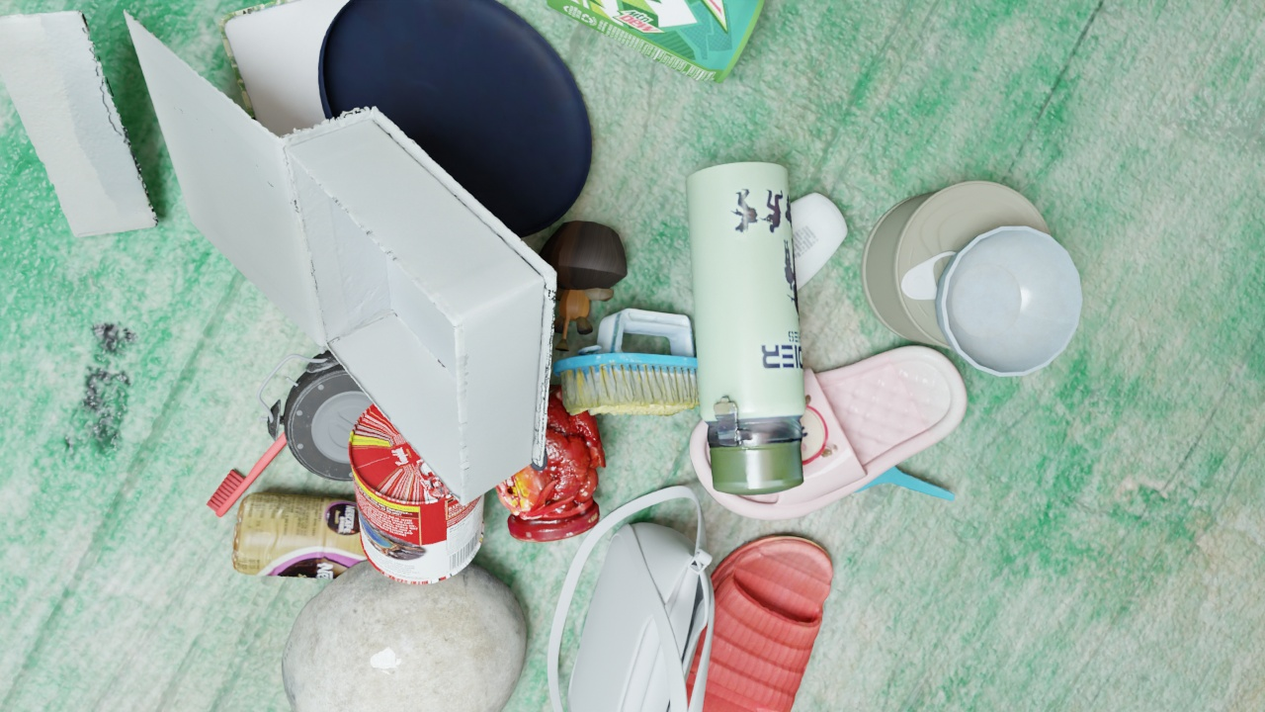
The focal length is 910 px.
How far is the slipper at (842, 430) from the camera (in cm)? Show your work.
Edges: (705, 490), (957, 369)
True span across the view: about 21.6 cm
Span in pixels = sqrt((957 - 705)^2 + (490 - 369)^2) = 280 px
Depth = focal length * true span / span in pixels = 910 * 21.6 / 280 = 70.2 cm
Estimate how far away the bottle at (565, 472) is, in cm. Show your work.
Edges: (552, 387), (552, 541)
True span across the view: about 11.3 cm
Span in pixels = 541 - 387 = 154 px
Depth = focal length * true span / span in pixels = 910 * 11.3 / 154 = 66.8 cm
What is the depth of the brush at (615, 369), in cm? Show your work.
Edges: (554, 365), (696, 364)
True span across the view: about 10.4 cm
Span in pixels = sqrt((696 - 554)^2 + (365 - 364)^2) = 142 px
Depth = focal length * true span / span in pixels = 910 * 10.4 / 142 = 66.6 cm
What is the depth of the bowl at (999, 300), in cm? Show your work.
Edges: (1008, 226), (1008, 376)
True span across the view: about 10.9 cm
Span in pixels = 376 - 226 = 150 px
Depth = focal length * true span / span in pixels = 910 * 10.9 / 150 = 66.1 cm
